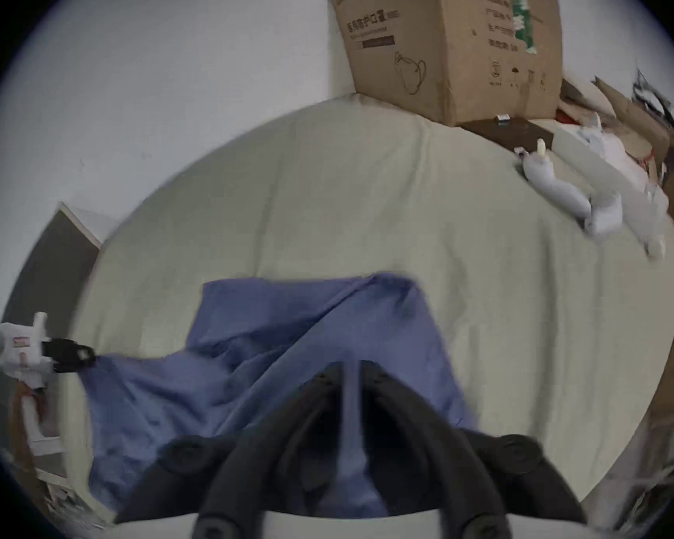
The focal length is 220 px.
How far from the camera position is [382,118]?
1.504 ft

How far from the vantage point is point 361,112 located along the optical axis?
520 millimetres

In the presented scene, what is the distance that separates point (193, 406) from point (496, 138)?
62.3 cm

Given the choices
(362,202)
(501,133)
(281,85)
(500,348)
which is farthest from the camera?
(281,85)

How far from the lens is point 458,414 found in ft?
0.414

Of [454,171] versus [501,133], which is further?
[501,133]

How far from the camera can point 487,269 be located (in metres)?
0.185

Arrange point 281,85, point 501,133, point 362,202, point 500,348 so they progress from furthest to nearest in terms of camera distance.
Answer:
point 281,85 → point 501,133 → point 362,202 → point 500,348

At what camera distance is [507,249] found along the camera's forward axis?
190mm

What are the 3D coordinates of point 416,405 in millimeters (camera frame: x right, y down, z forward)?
(27, 47, 64)

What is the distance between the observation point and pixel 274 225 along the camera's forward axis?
0.298 metres

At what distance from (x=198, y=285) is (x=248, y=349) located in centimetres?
15.6

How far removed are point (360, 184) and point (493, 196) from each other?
18.7 cm

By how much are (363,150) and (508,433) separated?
17.35 inches

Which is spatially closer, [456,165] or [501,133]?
[456,165]

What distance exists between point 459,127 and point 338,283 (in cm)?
44.4

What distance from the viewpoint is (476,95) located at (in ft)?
1.062

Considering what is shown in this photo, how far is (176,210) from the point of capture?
0.468 m

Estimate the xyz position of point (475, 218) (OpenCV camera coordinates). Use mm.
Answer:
(160, -60, 223)

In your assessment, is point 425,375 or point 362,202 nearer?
point 425,375

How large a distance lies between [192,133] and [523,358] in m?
1.100

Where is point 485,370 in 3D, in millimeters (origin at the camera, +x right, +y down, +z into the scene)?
(116, 80, 138)

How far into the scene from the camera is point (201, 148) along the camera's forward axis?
0.723 m
